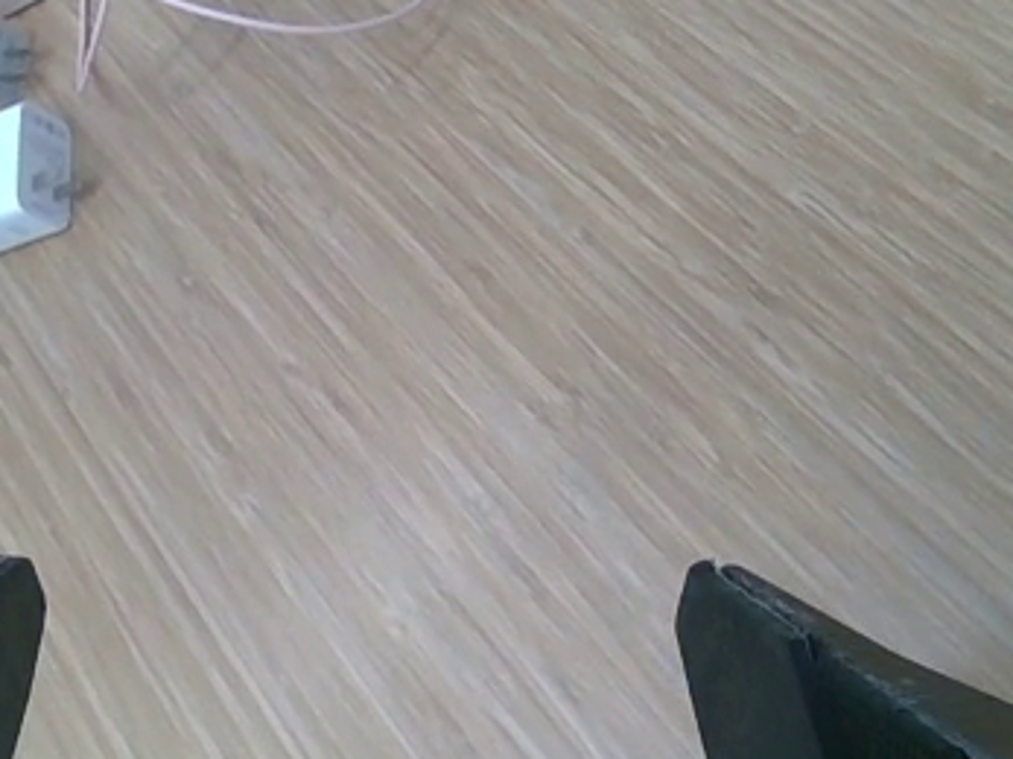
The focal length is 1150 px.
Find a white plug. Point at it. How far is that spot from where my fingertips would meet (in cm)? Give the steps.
Where the fingertips would meet: at (356, 595), depth ≈ 14.9 cm
White plug: at (1, 167), depth ≈ 48.9 cm
Forward = object depth − fingertip depth = 48.9 − 14.9 = 34.0 cm
Right of the fingertips ≈ -15.9 cm
Down from the fingertips ≈ -14.2 cm
Straight-line distance = √(forward² + right² + down²) = √(34.0² + (-15.9)² + (-14.2)²) = 40.1 cm
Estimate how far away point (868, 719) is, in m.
0.099
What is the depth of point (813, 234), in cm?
33.8
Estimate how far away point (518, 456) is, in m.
0.373
